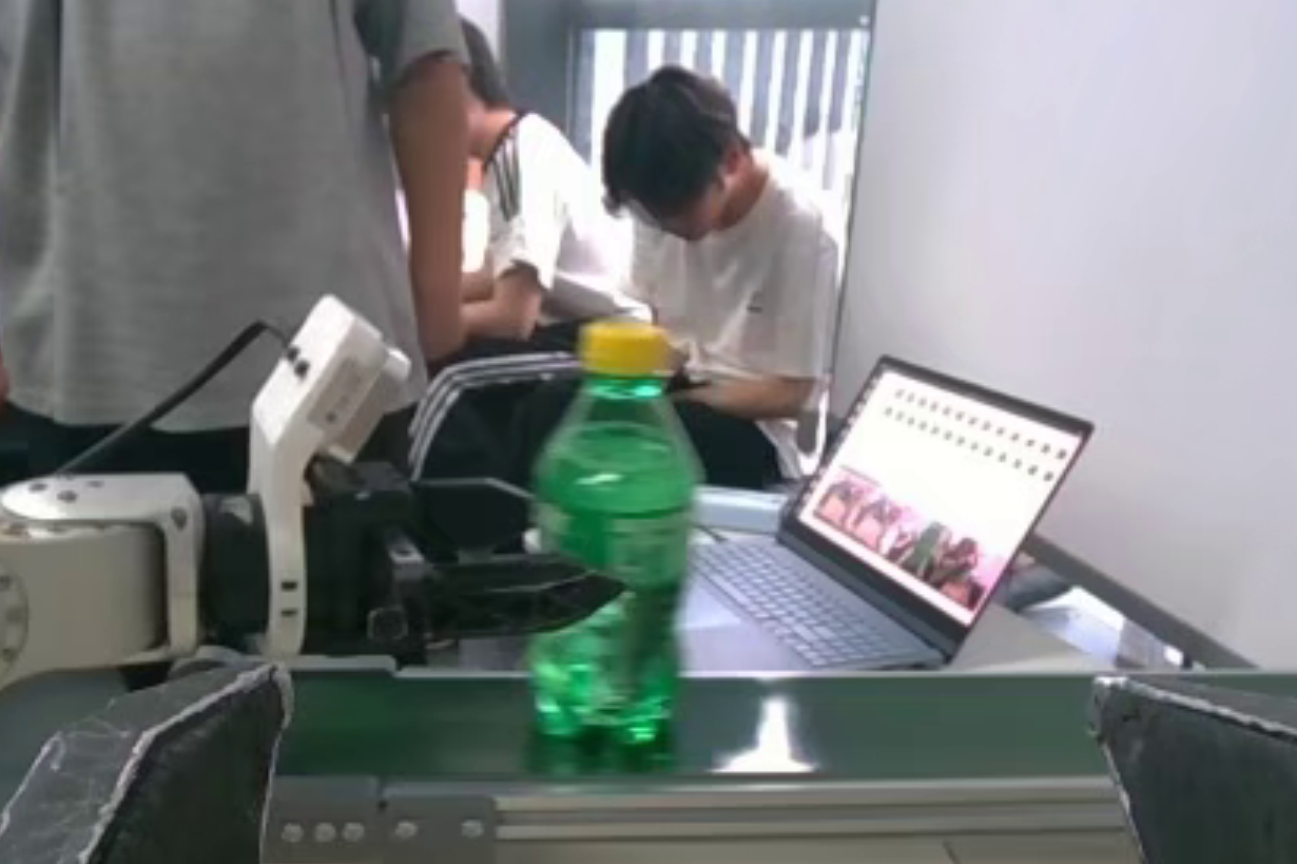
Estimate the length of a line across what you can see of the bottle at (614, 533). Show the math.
Physical size ≈ 15.5 cm
Edge pixels: (608, 735), (621, 324)
Size in pixels = sqrt((621 - 608)^2 + (735 - 324)^2) = 411 px
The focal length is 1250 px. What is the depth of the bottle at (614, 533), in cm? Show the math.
Distance from the camera = focal length * physical size / size in pixels = 1250 * 15.5 / 411 = 47.1 cm
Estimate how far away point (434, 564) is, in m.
0.423
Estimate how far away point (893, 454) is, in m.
1.145
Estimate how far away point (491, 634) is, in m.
0.433
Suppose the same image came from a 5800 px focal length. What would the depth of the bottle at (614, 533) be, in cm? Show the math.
Distance from the camera = focal length * physical size / size in pixels = 5800 * 15.5 / 411 = 218.7 cm
